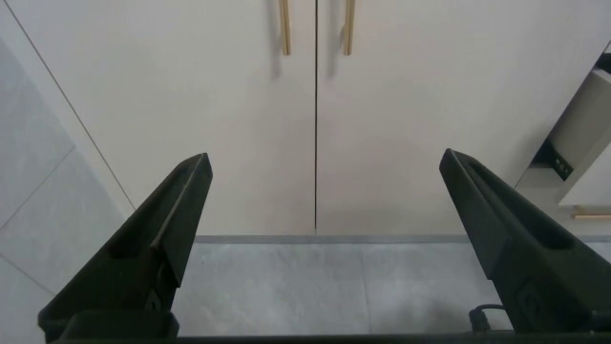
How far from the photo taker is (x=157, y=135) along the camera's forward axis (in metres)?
0.500

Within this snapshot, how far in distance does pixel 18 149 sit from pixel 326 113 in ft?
1.441

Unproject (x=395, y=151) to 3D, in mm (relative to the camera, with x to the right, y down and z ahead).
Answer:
(160, -42, 531)

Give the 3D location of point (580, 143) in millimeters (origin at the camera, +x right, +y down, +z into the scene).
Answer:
(432, -50, 471)

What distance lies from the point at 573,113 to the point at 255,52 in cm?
50.1

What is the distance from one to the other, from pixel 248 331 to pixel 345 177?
392 mm

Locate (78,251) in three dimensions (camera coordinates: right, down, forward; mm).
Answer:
(-393, 133, 542)

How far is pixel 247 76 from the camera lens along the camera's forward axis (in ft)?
1.424

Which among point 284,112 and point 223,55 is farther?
point 284,112

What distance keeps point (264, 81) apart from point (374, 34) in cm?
16.0

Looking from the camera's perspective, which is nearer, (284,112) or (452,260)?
(284,112)

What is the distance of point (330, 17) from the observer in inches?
15.01

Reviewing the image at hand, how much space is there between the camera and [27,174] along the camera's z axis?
44.3 centimetres

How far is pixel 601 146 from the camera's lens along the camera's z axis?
1.424ft

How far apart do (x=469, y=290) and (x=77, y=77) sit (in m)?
0.851

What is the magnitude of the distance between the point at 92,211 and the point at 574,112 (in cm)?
83.8

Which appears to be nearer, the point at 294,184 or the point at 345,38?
the point at 345,38

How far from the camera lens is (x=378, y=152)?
0.532m

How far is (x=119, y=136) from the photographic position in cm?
50.0

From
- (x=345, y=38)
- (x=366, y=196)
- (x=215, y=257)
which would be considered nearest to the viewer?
(x=345, y=38)

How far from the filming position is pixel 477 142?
1.706 feet

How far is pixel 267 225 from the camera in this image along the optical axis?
2.195 feet

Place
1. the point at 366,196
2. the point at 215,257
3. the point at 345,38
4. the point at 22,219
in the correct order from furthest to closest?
the point at 215,257 → the point at 366,196 → the point at 22,219 → the point at 345,38
